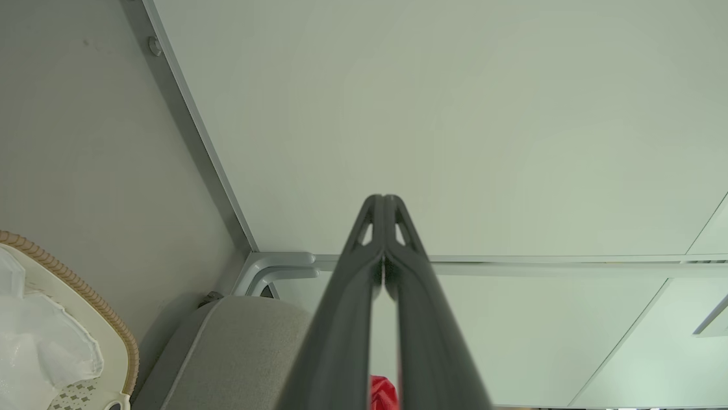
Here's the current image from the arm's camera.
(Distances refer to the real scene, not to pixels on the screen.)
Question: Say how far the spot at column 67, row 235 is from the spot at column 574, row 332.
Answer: 1.321 m

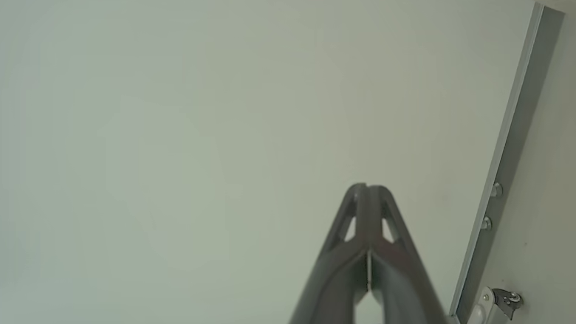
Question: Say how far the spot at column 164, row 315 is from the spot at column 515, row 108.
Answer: 0.946 m

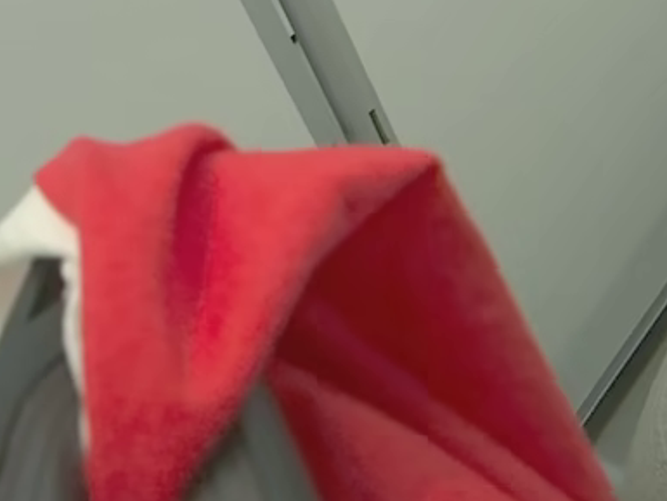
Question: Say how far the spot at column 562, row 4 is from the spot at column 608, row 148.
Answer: 0.171 m

